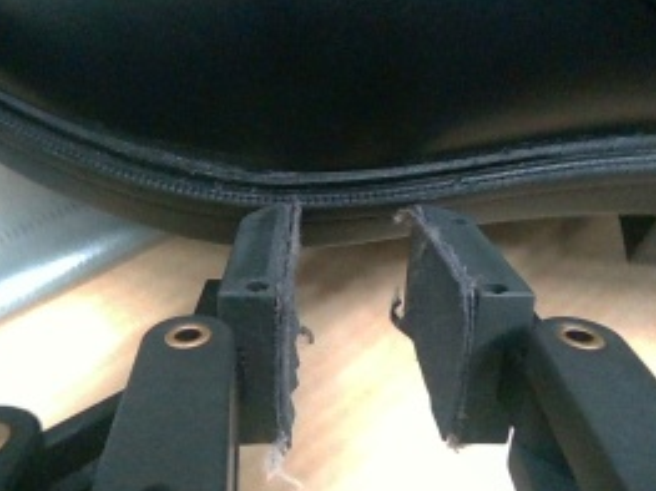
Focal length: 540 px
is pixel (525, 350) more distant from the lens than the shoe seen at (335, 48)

no

